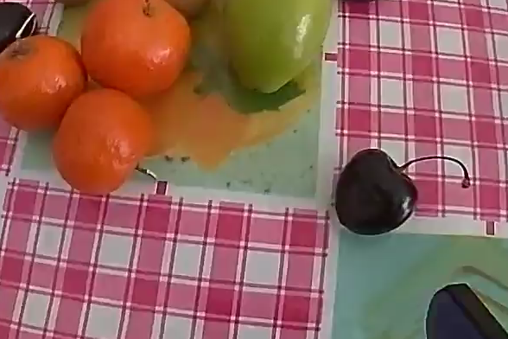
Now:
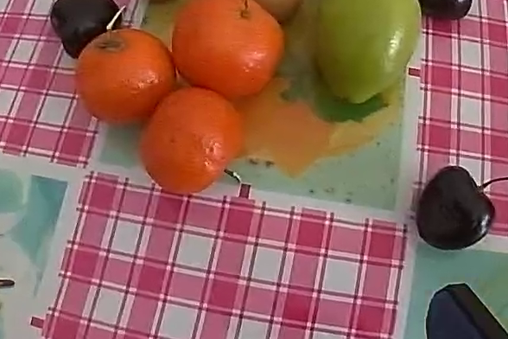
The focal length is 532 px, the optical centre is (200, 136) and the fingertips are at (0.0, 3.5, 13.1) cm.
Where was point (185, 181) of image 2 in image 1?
[95, 181]
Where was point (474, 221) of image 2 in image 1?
[396, 204]
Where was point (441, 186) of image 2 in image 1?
[359, 170]
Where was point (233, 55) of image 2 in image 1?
[137, 54]
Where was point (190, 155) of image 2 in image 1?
[97, 156]
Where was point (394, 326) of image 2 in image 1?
[321, 315]
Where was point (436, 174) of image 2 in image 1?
[353, 158]
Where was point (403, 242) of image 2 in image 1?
[325, 229]
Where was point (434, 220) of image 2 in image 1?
[352, 204]
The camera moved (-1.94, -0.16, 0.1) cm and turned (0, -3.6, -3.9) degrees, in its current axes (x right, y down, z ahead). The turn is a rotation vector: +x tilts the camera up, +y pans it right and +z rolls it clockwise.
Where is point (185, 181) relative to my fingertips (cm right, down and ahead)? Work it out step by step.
Match in image 1: (95, 181)
Lens distortion: small
Without the rotation = (95, 181) rotated by (0, 3.6, 3.9) degrees = (127, 174)
Parallax in x = 127 − 185 = -58 px
Pixels from centre = 127 − 200 = -73 px
Depth = (focal length × move right − pixels from centre × move ahead) ÷ parallax = (532 × (-1.94) − (-73) × 0.1) ÷ (-58) = (-1032.08 − (-7.3)) ÷ (-58) = -1024.78 ÷ (-58) = 17.7 cm
Right of the camera = (x − centre x) × depth ÷ focal length = (185 − 200) × 17.7 ÷ 532 = -0.5 cm
Down from the camera = (y − centre y) × depth ÷ focal length = (181 − 136) × 17.7 ÷ 532 = 1.5 cm
Offset = (right, down, depth) − fingertips = (-0.5, 1.5, 17.7) − (0.0, 3.5, 13.1) = (-0.5, -2.0, 4.6) cm
Between the fingers? no
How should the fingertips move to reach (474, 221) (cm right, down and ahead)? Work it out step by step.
Match in image 1: (396, 204)
Lens distortion: too large to triangulate
Depth by eye ≈ 15.8 cm
Right of the camera ≈ 9.1 cm
Down from the camera ≈ 2.8 cm
Offset = (right, down, depth) − fingertips = (9.1, 2.8, 15.8) − (0.0, 3.5, 13.1) = (9.1, -0.7, 2.7) cm
Between the fingers? no
